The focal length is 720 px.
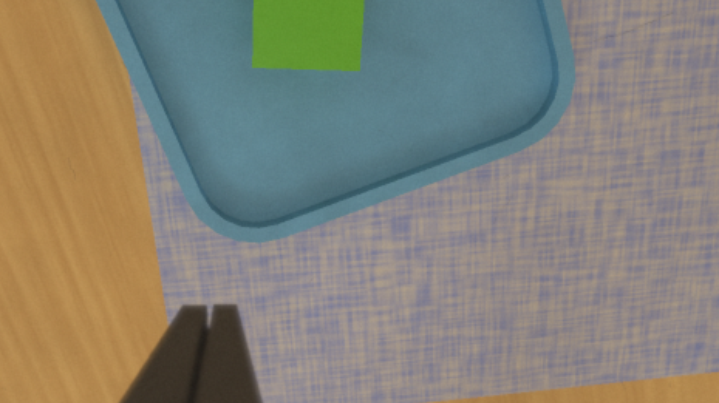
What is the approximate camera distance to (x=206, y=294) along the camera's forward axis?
1.073 ft

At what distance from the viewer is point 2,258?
0.309 meters

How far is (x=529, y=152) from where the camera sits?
32.6 centimetres

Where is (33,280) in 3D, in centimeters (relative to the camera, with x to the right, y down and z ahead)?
(-14.7, 3.6, 31.4)

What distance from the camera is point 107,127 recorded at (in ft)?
0.972

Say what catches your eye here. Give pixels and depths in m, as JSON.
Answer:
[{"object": "tray", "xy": [327, 135], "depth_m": 0.307}, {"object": "block", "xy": [308, 11], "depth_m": 0.251}]

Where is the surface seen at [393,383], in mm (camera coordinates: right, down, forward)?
(17, 90, 357)

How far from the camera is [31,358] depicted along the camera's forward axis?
0.327 m

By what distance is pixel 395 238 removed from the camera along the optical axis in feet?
1.085

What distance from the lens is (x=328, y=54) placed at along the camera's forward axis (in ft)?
0.842

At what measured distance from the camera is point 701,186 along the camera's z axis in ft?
1.126
